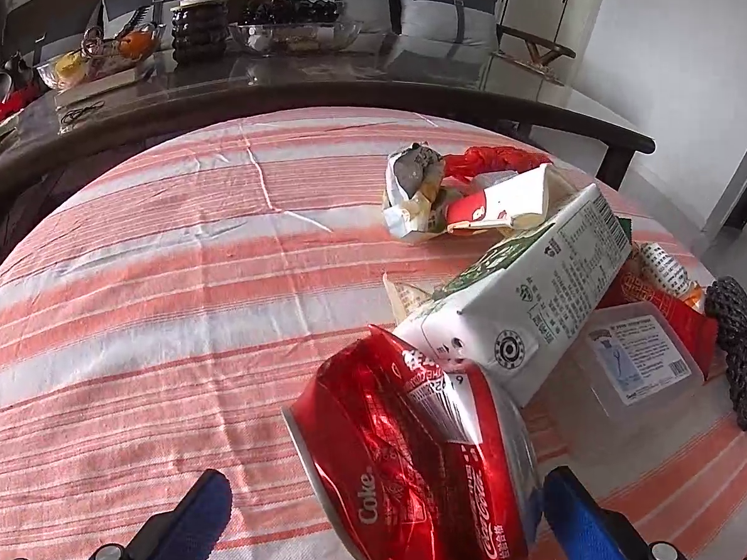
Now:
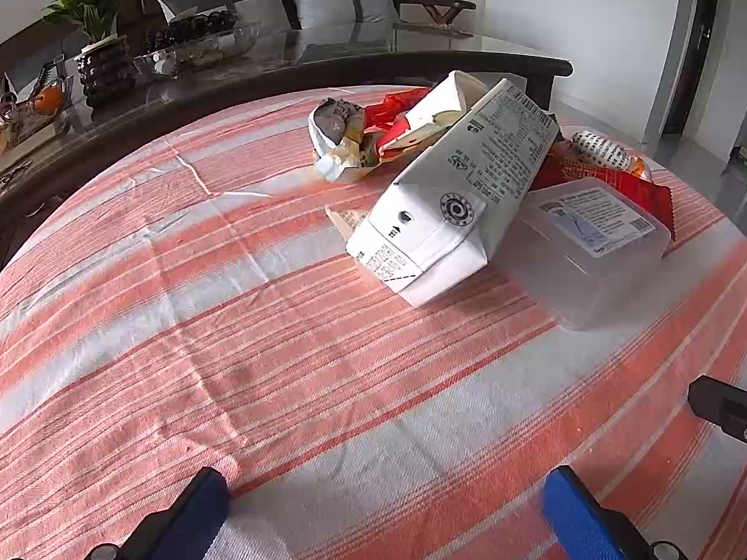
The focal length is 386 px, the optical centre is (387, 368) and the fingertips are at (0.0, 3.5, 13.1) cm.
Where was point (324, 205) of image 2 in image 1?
[381, 260]
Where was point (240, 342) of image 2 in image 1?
[268, 395]
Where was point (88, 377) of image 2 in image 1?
[112, 378]
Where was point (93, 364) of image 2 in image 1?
[120, 366]
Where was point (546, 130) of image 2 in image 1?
[619, 253]
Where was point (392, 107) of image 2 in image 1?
[473, 163]
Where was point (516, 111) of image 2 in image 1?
[596, 230]
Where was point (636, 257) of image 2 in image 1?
[663, 403]
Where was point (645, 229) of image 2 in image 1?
[681, 374]
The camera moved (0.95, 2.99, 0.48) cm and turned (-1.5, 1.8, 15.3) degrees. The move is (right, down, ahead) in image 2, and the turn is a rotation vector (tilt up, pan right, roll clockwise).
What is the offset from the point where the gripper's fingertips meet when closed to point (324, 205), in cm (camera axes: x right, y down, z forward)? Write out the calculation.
Same point in image 1: (381, 260)
Lens distortion: too large to triangulate
Depth by eye ≈ 20.3 cm
Right of the camera ≈ -3.5 cm
Down from the camera ≈ -9.2 cm
Offset = (right, down, depth) − fingertips = (-3.5, -9.2, 20.3) − (0.0, 3.5, 13.1) = (-3.5, -12.7, 7.2) cm
Would closing now pinch that exact spot? no
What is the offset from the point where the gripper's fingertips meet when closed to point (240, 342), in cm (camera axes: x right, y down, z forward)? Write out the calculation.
Same point in image 1: (268, 395)
Lens distortion: small
Corrected for the turn = (268, 395) rotated by (1.5, -1.8, -15.3) degrees = (265, 417)
Disparity in y = 417 − 342 = 75 px
Pixels from centre = 417 − 368 = 49 px
Depth = (focal length × move down − pixels from centre × move ahead) / disparity = (386 × 2.99 − 49 × 0.48) / 75 = (1154.14 − 23.52) / 75 = 1130.62 / 75 = 15.1 cm
Right of the camera ≈ -6.1 cm
Down from the camera ≈ -1.1 cm
Offset = (right, down, depth) − fingertips = (-6.1, -1.1, 15.1) − (0.0, 3.5, 13.1) = (-6.1, -4.6, 2.0) cm
Would closing now pinch that exact spot? no
